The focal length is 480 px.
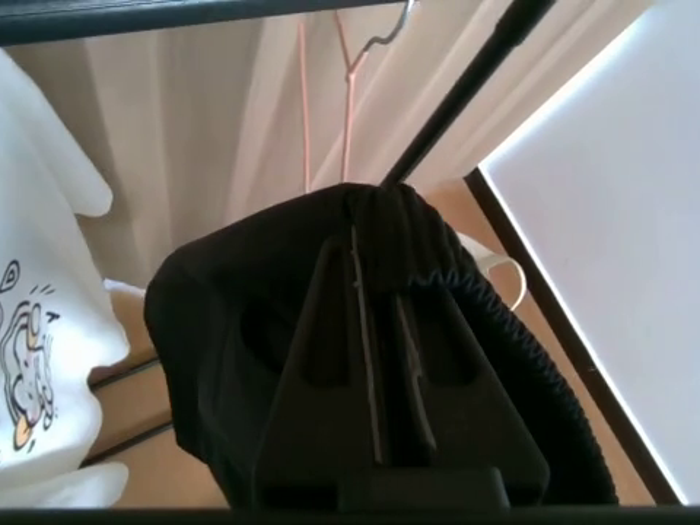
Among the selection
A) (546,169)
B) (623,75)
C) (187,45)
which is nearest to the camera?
(187,45)

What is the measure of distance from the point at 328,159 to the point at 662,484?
138.6 centimetres

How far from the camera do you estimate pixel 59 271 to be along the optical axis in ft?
1.65

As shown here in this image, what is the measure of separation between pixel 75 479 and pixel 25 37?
0.69 meters

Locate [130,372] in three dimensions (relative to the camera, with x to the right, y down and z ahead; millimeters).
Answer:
(-543, 275, 1172)

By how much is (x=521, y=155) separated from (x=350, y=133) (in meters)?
0.76

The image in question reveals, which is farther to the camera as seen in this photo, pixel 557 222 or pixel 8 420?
pixel 557 222

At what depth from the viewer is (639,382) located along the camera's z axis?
1.41m

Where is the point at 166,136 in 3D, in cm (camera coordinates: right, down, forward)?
(-28.9, -20.2, 75.1)

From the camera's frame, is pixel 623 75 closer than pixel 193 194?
No

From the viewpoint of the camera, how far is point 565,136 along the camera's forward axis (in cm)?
138.3

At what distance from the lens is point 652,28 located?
1134 mm

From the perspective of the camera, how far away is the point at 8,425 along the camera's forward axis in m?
0.46

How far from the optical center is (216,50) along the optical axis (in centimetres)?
62.6

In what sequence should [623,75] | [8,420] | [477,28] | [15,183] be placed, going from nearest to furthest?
[15,183]
[8,420]
[477,28]
[623,75]

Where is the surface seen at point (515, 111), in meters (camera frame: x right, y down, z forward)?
(0.474, -0.429, 1.356)

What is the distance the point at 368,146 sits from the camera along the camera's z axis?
1.10 meters

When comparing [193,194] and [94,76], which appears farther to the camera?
[193,194]

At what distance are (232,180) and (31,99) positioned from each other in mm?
613

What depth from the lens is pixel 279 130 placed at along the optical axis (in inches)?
34.75

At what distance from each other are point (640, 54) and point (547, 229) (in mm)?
537

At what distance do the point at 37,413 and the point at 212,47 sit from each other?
1.635 ft

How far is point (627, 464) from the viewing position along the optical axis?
4.922 feet
